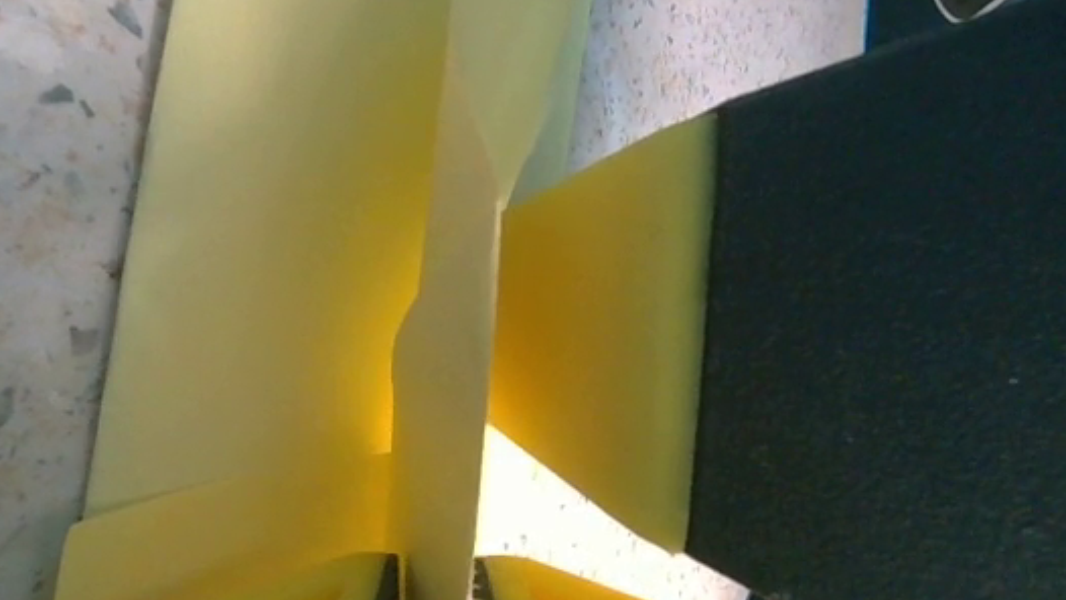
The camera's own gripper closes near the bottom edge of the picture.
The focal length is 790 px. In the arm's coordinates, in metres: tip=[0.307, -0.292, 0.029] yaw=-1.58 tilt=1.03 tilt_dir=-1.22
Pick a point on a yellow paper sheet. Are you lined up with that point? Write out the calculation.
Yellow paper sheet: pixel (369, 67)
Spot straight below the gripper: (428, 588)
Error right in the image ≈ 0.011 m, ignoring height (the point only appears left of the landing spot because of the viewpoint)
Error up in the image ≈ 0.062 m
Image right, in the arm's axes = (cos(yaw), sin(yaw)) = (cos(-1.58), sin(-1.58)) = (-0.009, -1.000)
Image up, in the arm's axes = (-sin(yaw), cos(yaw)) = (1.000, -0.009)
Move = error right * image right + error up * image up = 0.011 * (-0.009, -1.000) + 0.062 * (1.000, -0.009) = (0.062, -0.012) m
New position = tip + move = (0.307, -0.292) + (0.062, -0.012) = (0.369, -0.304) m
Length of the move = sqrt(0.062^2 + (-0.012)^2) = 0.063 m
Lined up (within 0.02 m)? 0.063 >= 0.02, so no
